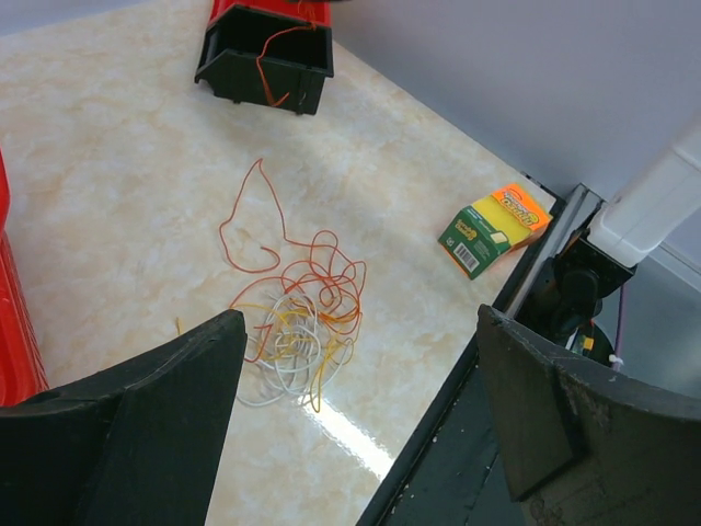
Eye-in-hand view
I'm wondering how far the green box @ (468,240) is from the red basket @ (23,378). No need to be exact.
46 centimetres
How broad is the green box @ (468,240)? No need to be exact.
7 centimetres
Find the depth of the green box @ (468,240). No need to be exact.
53 centimetres
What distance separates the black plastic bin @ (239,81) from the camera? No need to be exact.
58 centimetres
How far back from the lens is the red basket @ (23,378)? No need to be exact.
15 centimetres
